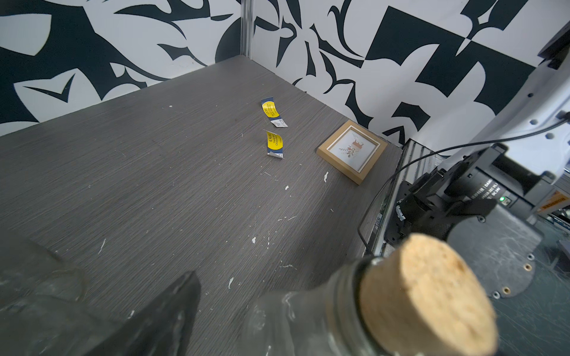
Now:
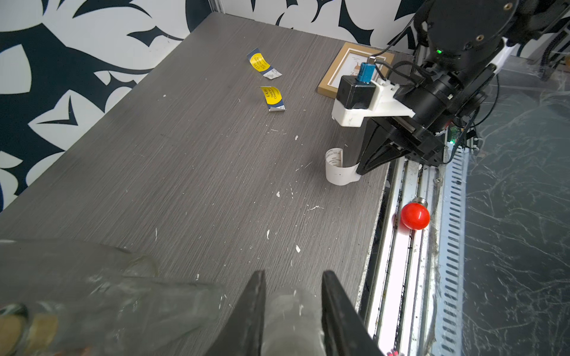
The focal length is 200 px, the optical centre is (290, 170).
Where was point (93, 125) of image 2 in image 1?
[84, 108]
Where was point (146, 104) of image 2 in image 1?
[148, 108]
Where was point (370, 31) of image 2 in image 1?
[370, 118]
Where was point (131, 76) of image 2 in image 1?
[145, 78]
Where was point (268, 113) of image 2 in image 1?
[266, 156]
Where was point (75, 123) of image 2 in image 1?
[65, 99]
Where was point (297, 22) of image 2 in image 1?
[311, 89]
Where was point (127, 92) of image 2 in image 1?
[134, 90]
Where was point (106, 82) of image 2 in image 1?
[118, 74]
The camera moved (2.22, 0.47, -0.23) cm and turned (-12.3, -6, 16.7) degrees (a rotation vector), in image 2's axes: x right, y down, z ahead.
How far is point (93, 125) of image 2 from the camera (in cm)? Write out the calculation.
In image 1: (84, 108)
Lens distortion: small
With the camera's turn undone = (84, 108) rotated by (12.3, 6, -16.7) degrees = (99, 126)
Shift in x = 99 - 93 = 6 px, too small to triangulate
Depth ~ 53.1 cm
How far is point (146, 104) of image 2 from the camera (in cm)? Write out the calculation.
In image 1: (148, 108)
Lens distortion: small
With the camera's turn undone = (148, 108) rotated by (12.3, 6, -16.7) degrees = (152, 106)
Shift in x = 152 - 146 = 6 px, too small to triangulate
Depth ~ 53.8 cm
